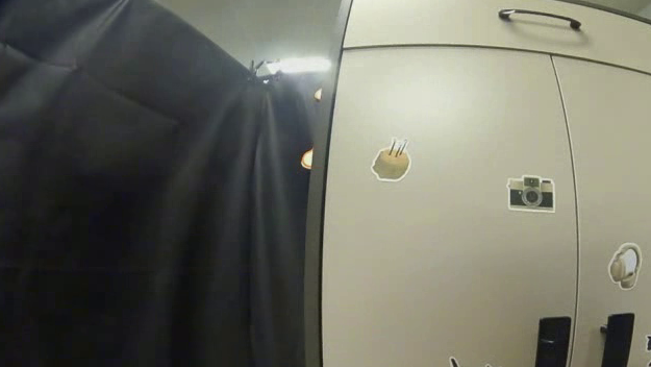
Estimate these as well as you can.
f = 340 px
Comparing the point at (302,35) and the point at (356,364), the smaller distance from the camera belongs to the point at (356,364).
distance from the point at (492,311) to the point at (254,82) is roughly 114.9 centimeters
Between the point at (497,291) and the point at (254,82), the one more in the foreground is the point at (497,291).
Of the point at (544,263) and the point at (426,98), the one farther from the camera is the point at (426,98).
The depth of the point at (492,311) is 25.1 centimeters.
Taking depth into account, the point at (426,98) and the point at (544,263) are 22.2 centimeters apart.
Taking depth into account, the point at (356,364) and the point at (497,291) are 15.6 centimeters apart.
